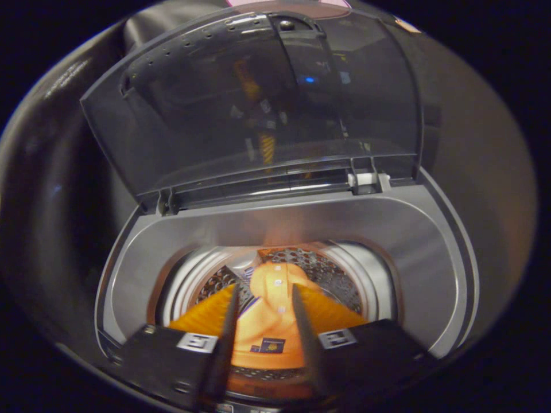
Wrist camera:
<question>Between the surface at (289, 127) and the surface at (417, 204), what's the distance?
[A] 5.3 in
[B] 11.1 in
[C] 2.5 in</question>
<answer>[A] 5.3 in</answer>
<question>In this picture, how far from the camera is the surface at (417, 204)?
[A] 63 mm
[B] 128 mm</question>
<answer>[B] 128 mm</answer>
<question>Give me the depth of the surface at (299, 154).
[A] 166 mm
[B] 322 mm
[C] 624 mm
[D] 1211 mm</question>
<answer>[A] 166 mm</answer>
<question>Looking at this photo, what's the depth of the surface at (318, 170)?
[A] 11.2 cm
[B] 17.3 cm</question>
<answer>[B] 17.3 cm</answer>
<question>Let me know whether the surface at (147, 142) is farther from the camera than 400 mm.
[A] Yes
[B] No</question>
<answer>[B] No</answer>
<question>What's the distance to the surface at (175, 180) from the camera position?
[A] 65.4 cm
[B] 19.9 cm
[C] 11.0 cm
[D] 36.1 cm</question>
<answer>[B] 19.9 cm</answer>
